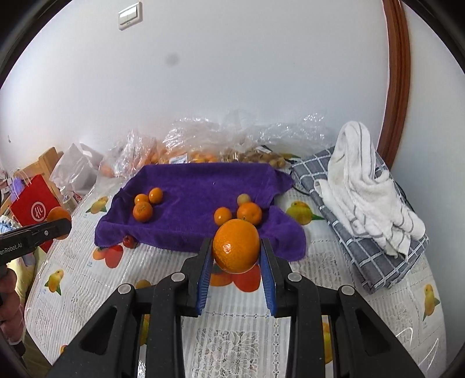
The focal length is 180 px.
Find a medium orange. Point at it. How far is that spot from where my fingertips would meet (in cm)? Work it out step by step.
Where the fingertips would meet: pixel (237, 247), depth ≈ 12.9 cm
Medium orange: pixel (236, 240), depth ≈ 10.7 cm
Forward = object depth - fingertip depth = 10.7 - 12.9 = -2.2 cm
Right of the fingertips ≈ -0.1 cm
Down from the fingertips ≈ -1.0 cm
Distance = sqrt(forward^2 + right^2 + down^2) = sqrt((-2.2)^2 + (-0.1)^2 + (-1.0)^2) = 2.4 cm
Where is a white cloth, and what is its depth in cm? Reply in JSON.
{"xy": [367, 203], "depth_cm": 23.7}
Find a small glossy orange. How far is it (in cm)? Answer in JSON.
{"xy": [155, 196], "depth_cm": 34.9}
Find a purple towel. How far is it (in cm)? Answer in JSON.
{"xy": [194, 189], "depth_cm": 39.2}
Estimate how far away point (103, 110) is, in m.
0.461
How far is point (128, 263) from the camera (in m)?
0.257
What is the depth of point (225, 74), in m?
0.391
